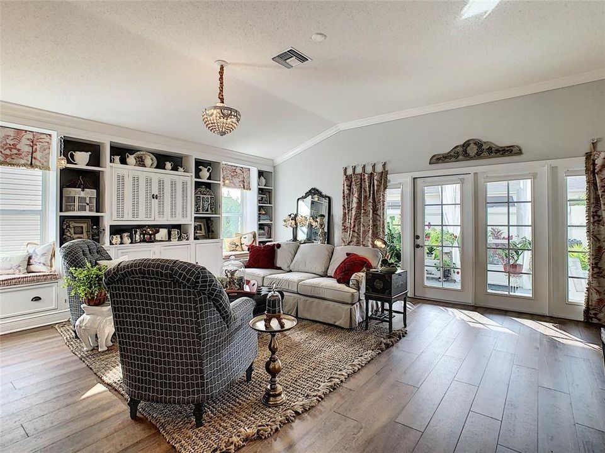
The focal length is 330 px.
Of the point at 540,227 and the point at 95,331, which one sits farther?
the point at 540,227

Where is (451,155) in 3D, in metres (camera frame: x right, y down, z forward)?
(2.14, -1.03, 4.69)

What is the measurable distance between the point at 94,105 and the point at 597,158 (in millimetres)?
5893

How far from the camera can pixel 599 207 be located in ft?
12.3

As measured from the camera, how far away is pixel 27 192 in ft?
13.6

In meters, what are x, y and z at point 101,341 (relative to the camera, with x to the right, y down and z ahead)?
(-1.87, 1.07, 3.04)

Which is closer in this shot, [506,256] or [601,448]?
[601,448]

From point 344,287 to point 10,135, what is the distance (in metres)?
4.22

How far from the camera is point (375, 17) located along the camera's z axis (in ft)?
8.75

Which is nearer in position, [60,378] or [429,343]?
[60,378]

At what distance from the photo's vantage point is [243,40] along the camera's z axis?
9.86 feet

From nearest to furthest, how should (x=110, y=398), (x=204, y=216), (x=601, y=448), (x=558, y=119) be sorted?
(x=601, y=448) → (x=110, y=398) → (x=558, y=119) → (x=204, y=216)

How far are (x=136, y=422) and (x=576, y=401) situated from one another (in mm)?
2892

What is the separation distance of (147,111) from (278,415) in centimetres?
394

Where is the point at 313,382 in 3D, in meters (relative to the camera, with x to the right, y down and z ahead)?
(0.08, 1.17, 2.45)

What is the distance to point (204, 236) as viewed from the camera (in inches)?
229

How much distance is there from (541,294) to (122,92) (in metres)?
5.65

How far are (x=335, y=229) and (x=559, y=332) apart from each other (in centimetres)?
339

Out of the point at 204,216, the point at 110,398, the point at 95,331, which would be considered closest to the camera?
the point at 110,398

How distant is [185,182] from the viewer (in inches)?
210

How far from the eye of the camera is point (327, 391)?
2328 millimetres

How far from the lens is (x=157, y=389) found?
193 cm

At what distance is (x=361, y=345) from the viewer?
3182mm
